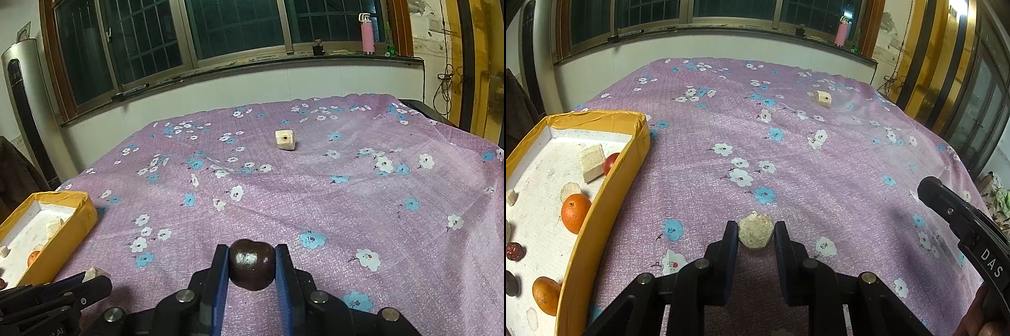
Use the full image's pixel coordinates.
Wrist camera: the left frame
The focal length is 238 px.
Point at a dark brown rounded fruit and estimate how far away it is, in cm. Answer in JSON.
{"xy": [251, 264], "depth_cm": 11.0}
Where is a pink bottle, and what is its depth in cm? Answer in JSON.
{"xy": [366, 33], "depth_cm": 92.9}
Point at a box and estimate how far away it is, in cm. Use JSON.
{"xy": [60, 243], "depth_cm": 22.7}
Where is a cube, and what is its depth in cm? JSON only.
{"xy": [285, 140], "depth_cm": 36.4}
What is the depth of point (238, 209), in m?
0.267
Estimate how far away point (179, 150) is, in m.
0.462
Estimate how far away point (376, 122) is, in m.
0.396
